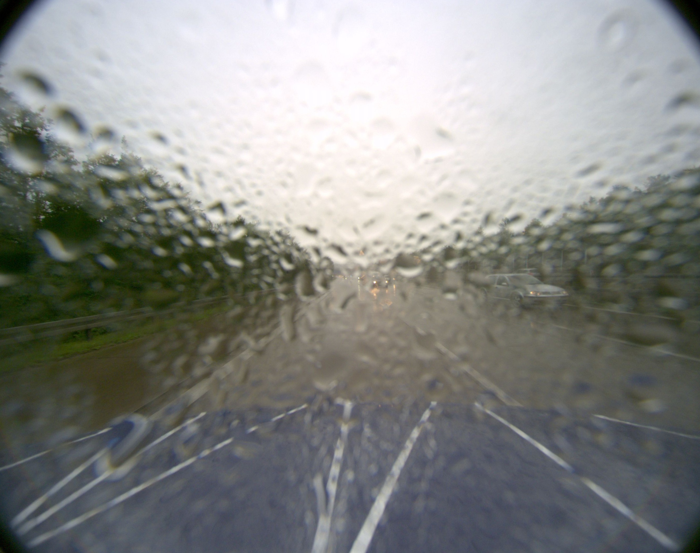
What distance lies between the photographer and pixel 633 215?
3454 cm

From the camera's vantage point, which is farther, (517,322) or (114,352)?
(517,322)

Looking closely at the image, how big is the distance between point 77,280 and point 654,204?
5471cm

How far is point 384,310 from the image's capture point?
12188mm

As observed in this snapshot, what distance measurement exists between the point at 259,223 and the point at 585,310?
113ft

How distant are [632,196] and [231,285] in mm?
59646

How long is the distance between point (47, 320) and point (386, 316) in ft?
41.4

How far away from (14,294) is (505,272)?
67034 mm

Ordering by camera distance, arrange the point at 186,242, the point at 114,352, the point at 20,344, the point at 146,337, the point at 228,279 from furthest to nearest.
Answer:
the point at 228,279 → the point at 186,242 → the point at 146,337 → the point at 114,352 → the point at 20,344

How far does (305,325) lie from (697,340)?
1227cm

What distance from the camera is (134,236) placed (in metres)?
12.1

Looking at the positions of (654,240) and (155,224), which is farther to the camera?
(654,240)

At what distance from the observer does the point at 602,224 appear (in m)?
35.7

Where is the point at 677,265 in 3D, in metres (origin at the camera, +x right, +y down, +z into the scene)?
(35.51, -1.46, 26.75)

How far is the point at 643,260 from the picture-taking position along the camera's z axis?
29.7 m

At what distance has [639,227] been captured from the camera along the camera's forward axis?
105 feet

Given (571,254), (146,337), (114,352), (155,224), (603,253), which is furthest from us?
(571,254)

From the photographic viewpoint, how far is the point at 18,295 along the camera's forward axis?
7.60 metres

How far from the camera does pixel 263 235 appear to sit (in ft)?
97.8

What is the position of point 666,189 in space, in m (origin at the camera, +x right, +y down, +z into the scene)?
(49.27, -14.07, 38.46)

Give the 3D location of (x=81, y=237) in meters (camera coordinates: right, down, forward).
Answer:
(-10.89, -1.68, 9.92)

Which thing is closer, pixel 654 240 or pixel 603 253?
pixel 654 240

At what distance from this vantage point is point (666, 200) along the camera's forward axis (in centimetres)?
3173
